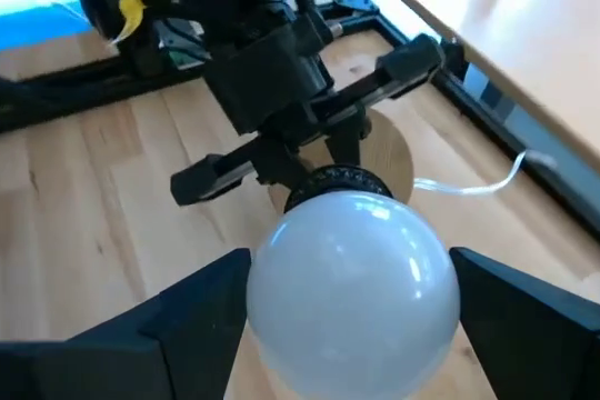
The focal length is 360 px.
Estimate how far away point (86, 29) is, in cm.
58.0
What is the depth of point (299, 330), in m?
0.090
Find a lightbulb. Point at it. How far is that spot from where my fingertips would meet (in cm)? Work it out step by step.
Where the fingertips would meet: pixel (354, 263), depth ≈ 10.9 cm
Lightbulb: pixel (345, 282), depth ≈ 8.8 cm
Forward = object depth − fingertip depth = 8.8 − 10.9 = -2.1 cm
Right of the fingertips ≈ -0.4 cm
Down from the fingertips ≈ 0.1 cm
Total distance = √(forward² + right² + down²) = √((-2.1)² + (-0.4)² + 0.1²) = 2.1 cm
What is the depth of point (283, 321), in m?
0.091
